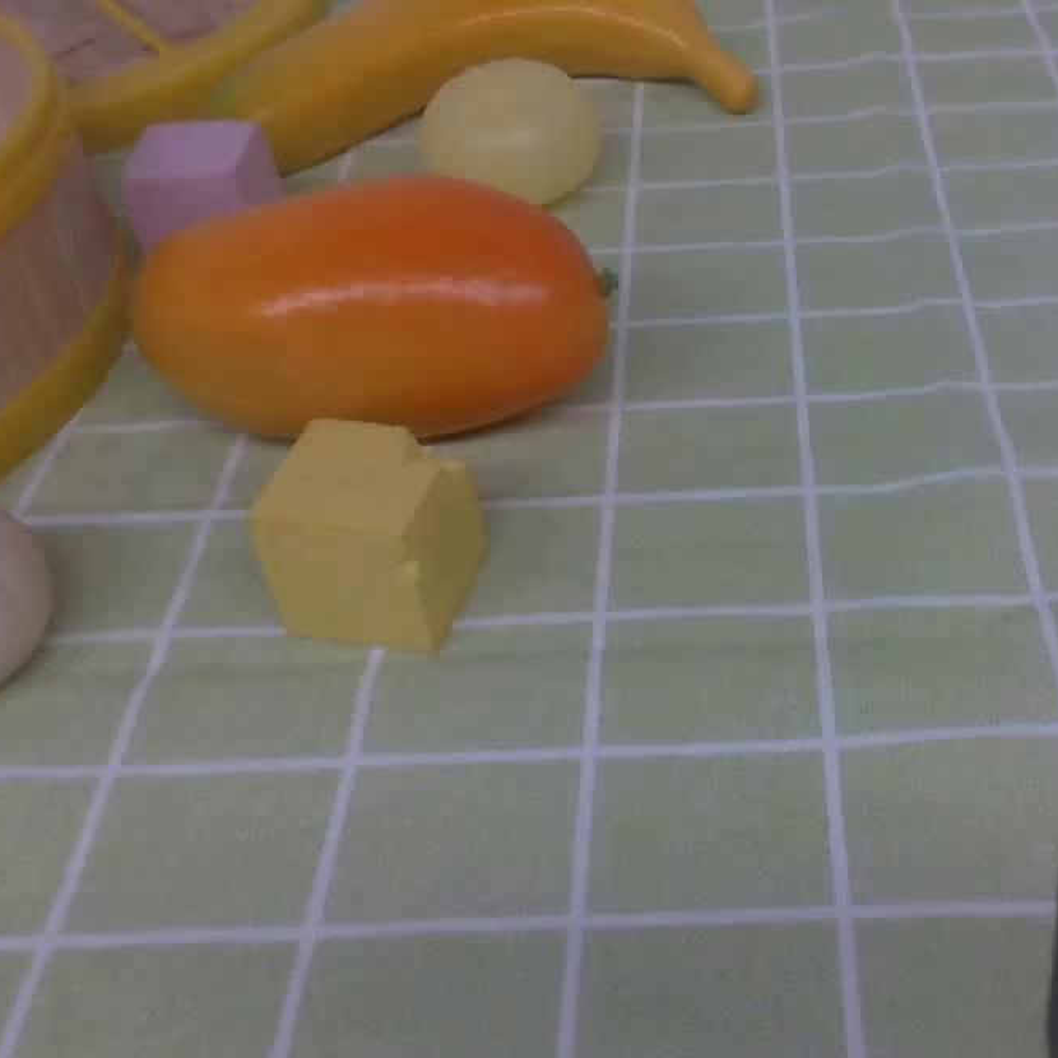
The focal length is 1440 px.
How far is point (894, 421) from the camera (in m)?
0.366
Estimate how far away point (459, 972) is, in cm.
26.2
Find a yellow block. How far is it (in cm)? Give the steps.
Location: (368, 523)
Edges: (250, 521), (484, 549)
Size in the image = √((484 − 250)² + (549 − 521)²) = 236 px
Actual size ≈ 5.2 cm
Depth = focal length × actual size ÷ size in the image = 1440 × 5.2 ÷ 236 = 31.7 cm
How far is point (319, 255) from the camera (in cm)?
34.4
